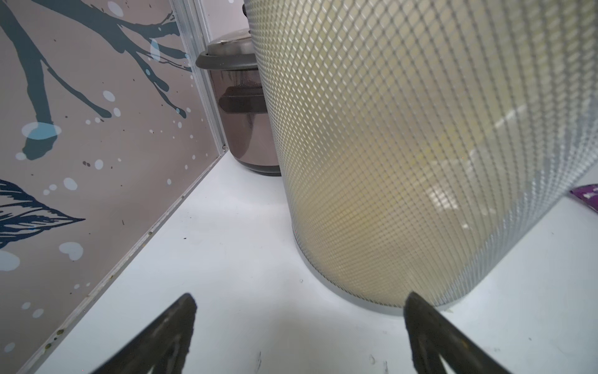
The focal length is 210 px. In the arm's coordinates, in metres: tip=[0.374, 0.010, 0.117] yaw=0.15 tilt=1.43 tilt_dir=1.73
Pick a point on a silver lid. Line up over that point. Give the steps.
Silver lid: at (235, 43)
Going straight down, the gripper lands: below the image
Error right in the image: about -0.074 m
Error up in the image: about 0.270 m
Image right, in the arm's axes = (cos(yaw), sin(yaw)) = (cos(0.15), sin(0.15)) = (0.989, 0.149)
Image up, in the arm's axes = (-sin(yaw), cos(yaw)) = (-0.149, 0.989)
Move = error right * image right + error up * image up = -0.074 * (0.989, 0.149) + 0.270 * (-0.149, 0.989) = (-0.113, 0.256) m
Goal = tip + move = (0.374, 0.010) + (-0.113, 0.256) = (0.261, 0.266) m
Length of the move = sqrt((-0.113)^2 + 0.256^2) = 0.280 m
Lined up before the move (within 0.02 m)? 0.280 >= 0.02, so no
